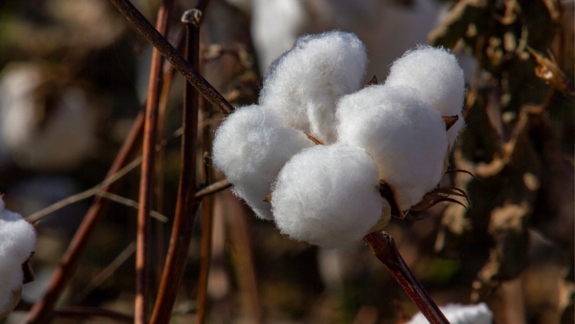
**Question:** Tell me the distance from the viewpoint to point (282, 186). I need it in cm. Reply in plain English.
**Answer:** Around 35.8cm.

**Question:** Distance between point (282, 186) and the cotton lock at (396, 137) please
I need it in cm. Reply in plain English.
**Answer:** I get 4.0cm.

**Question:** Camera distance of point (297, 62)? I need it in cm. Reply in plain English.
**Answer:** About 38.6cm from the camera.

**Question:** If I'm looking through this camera, how far away is point (427, 142)? I need it in cm. Reply in plain English.
**Answer:** Roughly 36.4cm.

